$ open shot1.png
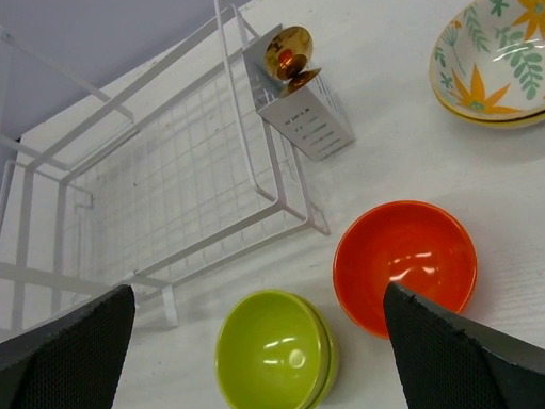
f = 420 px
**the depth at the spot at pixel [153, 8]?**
66.2 centimetres

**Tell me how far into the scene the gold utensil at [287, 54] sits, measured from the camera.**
31.1 centimetres

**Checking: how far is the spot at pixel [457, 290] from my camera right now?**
31.6 centimetres

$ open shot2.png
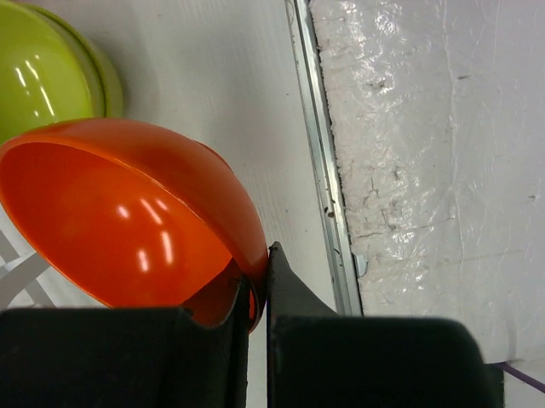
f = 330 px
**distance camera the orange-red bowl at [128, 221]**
17.0 centimetres

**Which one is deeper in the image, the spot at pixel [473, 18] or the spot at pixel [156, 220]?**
the spot at pixel [473, 18]

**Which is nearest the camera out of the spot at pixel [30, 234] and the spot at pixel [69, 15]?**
the spot at pixel [30, 234]

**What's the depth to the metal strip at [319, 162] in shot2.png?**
27.4 centimetres

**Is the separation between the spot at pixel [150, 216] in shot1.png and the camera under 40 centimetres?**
no

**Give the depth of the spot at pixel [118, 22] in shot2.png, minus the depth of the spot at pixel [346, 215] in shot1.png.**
-17.5 centimetres

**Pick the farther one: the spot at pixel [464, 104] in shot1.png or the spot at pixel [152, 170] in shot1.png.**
the spot at pixel [152, 170] in shot1.png

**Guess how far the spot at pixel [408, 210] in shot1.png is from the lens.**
34.1 centimetres

